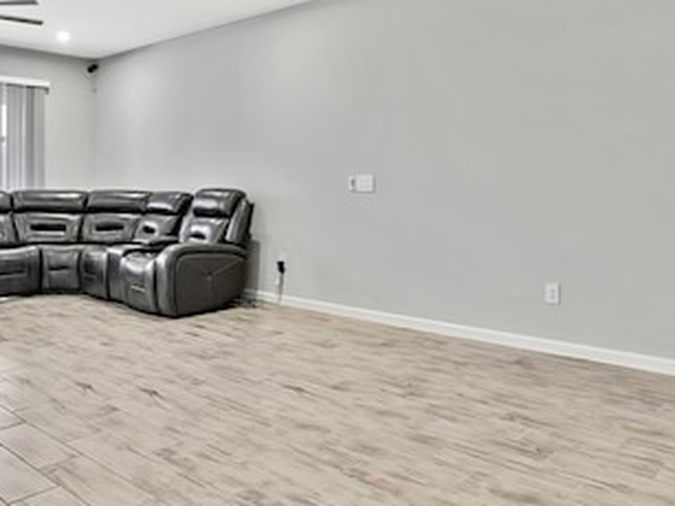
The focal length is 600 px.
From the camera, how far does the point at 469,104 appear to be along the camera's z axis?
430 centimetres

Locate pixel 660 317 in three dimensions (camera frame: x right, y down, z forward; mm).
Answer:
(1924, 370, 3625)

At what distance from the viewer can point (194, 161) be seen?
6.56 m

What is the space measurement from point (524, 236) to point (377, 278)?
1328 mm

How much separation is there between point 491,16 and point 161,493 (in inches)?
141

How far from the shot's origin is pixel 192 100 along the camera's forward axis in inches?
256

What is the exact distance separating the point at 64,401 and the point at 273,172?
3.07 m

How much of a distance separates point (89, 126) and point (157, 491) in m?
6.78

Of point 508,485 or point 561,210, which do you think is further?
point 561,210

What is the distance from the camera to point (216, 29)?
6167 millimetres

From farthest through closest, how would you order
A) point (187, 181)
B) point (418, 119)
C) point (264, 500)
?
point (187, 181) → point (418, 119) → point (264, 500)

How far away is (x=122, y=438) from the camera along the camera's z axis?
2762mm

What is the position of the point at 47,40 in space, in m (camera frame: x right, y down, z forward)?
(-3.35, -2.47, 6.81)

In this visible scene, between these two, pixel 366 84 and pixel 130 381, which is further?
pixel 366 84

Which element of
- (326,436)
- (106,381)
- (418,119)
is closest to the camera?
(326,436)

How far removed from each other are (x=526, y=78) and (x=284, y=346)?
249cm

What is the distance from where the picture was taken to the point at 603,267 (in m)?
3.81

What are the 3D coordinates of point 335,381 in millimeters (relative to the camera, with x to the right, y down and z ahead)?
(-11, 720, 3545)

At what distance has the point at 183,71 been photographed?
21.6ft

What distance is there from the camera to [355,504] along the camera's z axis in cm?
223

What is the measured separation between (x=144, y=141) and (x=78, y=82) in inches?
60.1

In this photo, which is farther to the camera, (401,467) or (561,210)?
(561,210)

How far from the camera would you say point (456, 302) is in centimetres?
450
